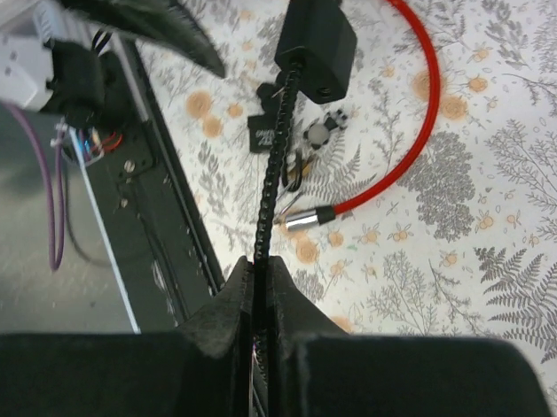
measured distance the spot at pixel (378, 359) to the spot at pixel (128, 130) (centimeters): 58
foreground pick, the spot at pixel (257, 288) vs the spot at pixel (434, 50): spot at pixel (257, 288)
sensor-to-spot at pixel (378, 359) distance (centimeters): 3
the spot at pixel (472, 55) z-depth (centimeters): 47
